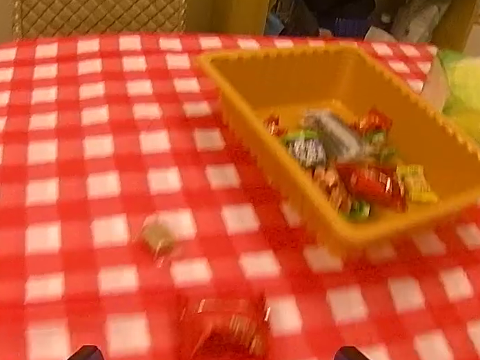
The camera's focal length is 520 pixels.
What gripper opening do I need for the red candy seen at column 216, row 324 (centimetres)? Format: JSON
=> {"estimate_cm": 3.9}
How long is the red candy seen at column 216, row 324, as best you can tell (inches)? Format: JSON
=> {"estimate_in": 2.3}
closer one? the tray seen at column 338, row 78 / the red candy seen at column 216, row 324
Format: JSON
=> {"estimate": "red candy"}
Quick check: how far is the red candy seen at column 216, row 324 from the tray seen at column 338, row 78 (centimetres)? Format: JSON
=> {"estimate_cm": 38.4}
